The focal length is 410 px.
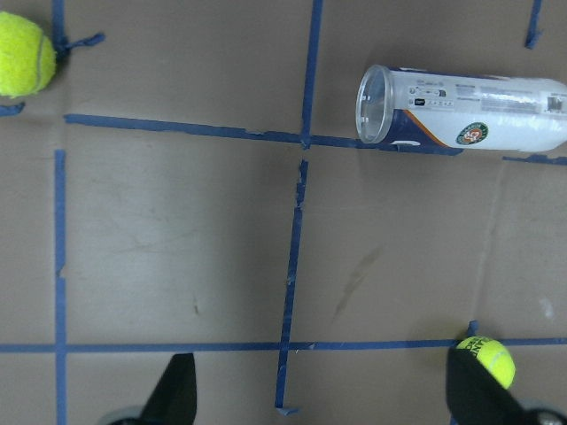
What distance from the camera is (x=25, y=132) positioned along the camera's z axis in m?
0.387

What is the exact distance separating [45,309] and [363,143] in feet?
1.235

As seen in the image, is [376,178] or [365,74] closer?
[365,74]

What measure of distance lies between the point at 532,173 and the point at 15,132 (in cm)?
56.3

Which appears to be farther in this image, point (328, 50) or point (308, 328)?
point (308, 328)

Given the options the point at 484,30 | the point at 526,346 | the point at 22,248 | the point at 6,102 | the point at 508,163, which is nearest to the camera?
the point at 6,102

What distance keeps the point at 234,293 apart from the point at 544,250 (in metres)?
0.391

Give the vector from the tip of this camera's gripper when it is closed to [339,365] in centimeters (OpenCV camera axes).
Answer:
(5.2, 12.9, 33.9)

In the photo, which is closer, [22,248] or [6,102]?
[6,102]

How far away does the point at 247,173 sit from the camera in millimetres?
431

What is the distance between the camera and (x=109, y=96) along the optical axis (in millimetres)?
393

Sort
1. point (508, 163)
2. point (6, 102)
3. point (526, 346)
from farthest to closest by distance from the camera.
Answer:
point (526, 346), point (508, 163), point (6, 102)

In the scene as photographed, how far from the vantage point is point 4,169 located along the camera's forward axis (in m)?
0.390

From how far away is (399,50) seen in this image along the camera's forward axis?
1.419 feet

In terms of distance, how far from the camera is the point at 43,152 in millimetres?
393

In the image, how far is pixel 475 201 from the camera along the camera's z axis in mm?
485

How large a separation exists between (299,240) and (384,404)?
0.250m

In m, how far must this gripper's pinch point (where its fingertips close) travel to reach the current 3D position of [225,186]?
0.293

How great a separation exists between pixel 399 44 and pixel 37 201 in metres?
0.400

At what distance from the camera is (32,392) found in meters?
0.439

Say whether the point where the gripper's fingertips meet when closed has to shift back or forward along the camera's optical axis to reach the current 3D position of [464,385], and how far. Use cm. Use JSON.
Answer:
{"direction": "back", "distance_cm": 3.0}

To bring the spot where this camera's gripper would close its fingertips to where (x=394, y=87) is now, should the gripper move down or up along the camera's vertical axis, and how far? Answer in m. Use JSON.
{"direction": "up", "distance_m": 0.170}

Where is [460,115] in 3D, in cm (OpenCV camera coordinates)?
(16.1, -9.0, 38.1)

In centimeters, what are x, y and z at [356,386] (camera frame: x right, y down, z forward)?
(8.6, 21.8, 51.0)

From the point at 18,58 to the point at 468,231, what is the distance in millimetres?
486

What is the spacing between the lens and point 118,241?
0.422 metres

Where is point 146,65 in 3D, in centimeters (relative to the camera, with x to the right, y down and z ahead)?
(-13.5, -14.1, 39.3)
